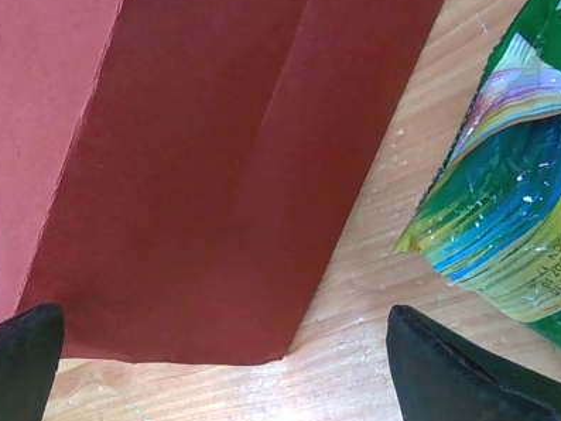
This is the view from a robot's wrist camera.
**Question:** How far into the scene is the surface at (296, 13), counting from the camera?
**Answer:** 157 mm

**Question:** Find the distance between the surface at (96, 43) and the camera.
**Answer:** 124 mm

**Question:** camera to the surface at (392, 290) distance pls
**Answer:** 200 mm

**Question:** Compare the depth of the surface at (452, 407) and the surface at (400, 341). Which is farther?
**Answer:** the surface at (400, 341)

**Question:** Quick check: how far is the surface at (296, 13) from the surface at (452, 407)?
**Answer:** 110 mm

**Question:** How much distance separates the camera from the surface at (91, 283)?
**Answer:** 150 mm

**Question:** What is the distance between the camera and the surface at (431, 44)?
**Answer:** 198 mm

**Question:** how far is it the surface at (392, 290) to the surface at (91, 283)
**Answer:** 106 mm

